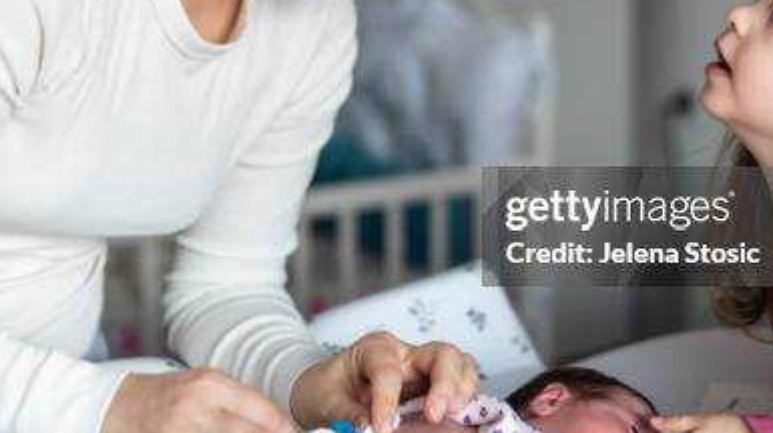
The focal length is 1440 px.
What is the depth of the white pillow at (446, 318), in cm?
123.0
